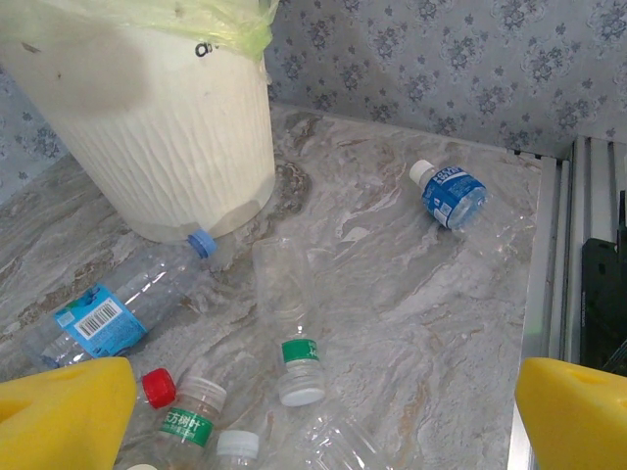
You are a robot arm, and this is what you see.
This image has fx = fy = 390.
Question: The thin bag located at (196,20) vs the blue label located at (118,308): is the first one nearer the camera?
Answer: yes

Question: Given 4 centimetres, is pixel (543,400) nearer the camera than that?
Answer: no

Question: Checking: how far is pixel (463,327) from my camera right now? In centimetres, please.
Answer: Depth: 39.1 centimetres.

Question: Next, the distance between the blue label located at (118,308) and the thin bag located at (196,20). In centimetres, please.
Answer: The distance is about 26.0 centimetres.

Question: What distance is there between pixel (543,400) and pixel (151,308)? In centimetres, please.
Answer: Just about 37.4 centimetres.

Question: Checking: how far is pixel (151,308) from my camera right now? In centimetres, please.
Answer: Looks like 38.4 centimetres.

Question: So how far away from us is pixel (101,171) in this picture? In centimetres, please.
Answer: About 39.0 centimetres.

